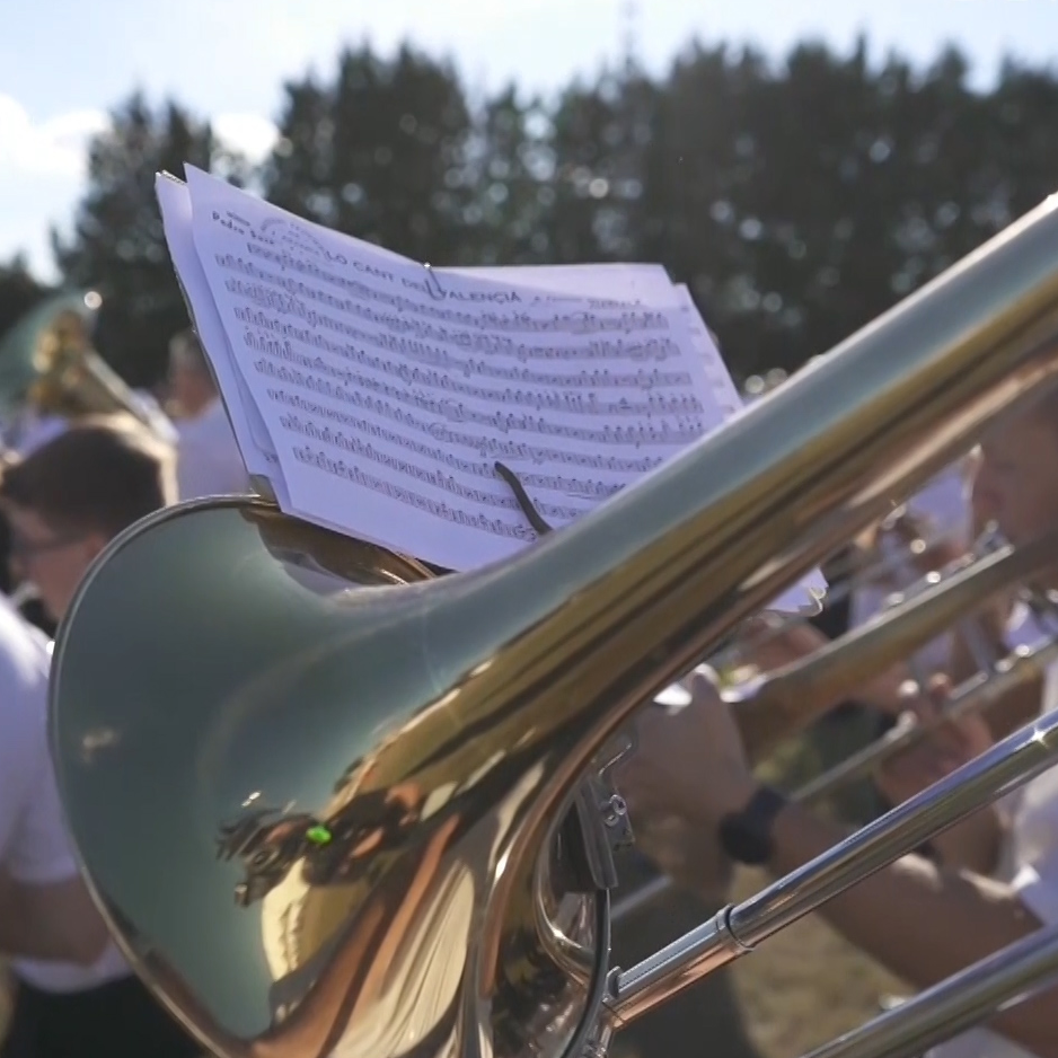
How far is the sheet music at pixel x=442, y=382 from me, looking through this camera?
537 mm.
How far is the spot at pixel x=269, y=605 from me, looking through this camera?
508 mm.
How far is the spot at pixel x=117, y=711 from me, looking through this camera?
505 mm.
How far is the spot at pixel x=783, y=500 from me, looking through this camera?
438 mm.
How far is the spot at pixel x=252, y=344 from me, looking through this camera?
508 mm.
